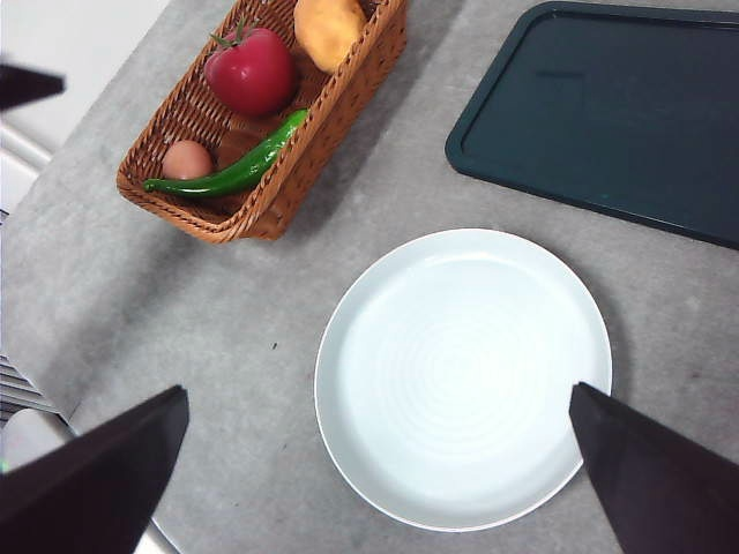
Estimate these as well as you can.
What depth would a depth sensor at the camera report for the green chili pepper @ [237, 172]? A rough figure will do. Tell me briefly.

Looks like 0.45 meters.

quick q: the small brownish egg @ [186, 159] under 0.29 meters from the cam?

no

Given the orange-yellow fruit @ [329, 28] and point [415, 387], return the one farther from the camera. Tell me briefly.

Farther: the orange-yellow fruit @ [329, 28]

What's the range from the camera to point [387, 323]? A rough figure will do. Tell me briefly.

Depth: 0.36 meters.

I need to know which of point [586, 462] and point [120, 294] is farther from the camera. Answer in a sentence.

Point [120, 294] is the more distant one.

